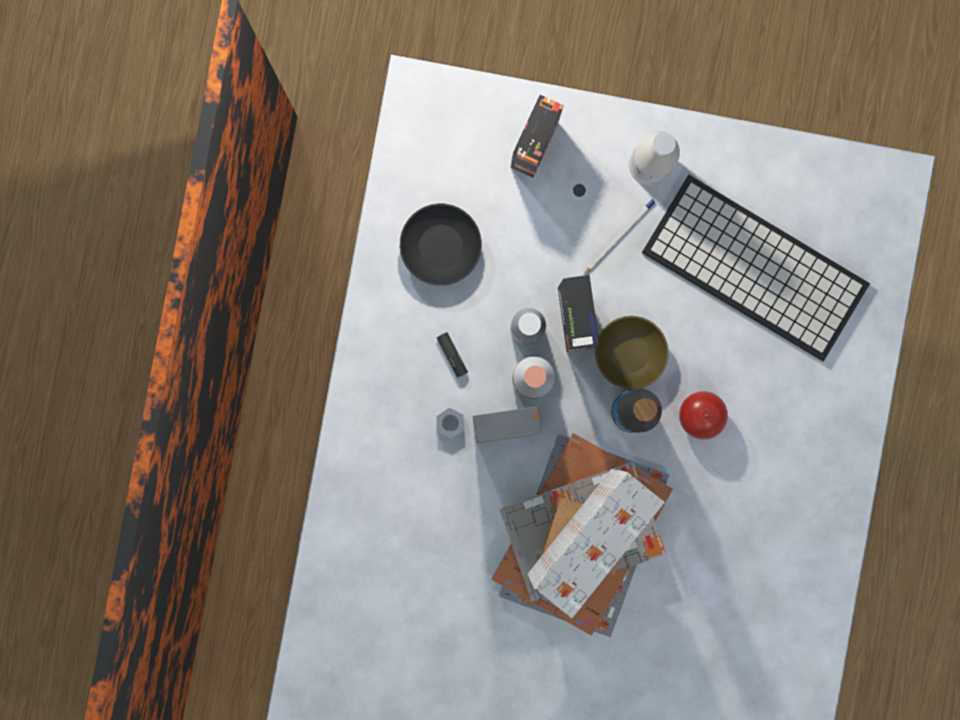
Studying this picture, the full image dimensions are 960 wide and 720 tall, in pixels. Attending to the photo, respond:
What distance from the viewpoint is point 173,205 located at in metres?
4.07

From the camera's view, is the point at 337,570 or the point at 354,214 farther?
the point at 354,214

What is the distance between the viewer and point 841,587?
10.242 ft

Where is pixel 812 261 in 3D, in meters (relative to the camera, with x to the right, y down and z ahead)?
(0.471, -0.140, 3.121)

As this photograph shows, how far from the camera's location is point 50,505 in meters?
4.05

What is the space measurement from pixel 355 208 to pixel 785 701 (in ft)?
4.56

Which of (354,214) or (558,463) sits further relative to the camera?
(354,214)

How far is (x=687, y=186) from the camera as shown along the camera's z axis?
312.6 centimetres

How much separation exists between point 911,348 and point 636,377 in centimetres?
111.0

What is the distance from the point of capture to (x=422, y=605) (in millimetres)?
3116

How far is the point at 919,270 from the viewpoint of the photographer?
13.363 feet

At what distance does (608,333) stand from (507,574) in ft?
1.21

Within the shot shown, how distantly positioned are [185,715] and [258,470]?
46.7 centimetres

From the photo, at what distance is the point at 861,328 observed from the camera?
123.43 inches

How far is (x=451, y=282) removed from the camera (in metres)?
3.10

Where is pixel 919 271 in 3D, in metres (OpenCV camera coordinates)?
(0.813, -0.164, 4.073)
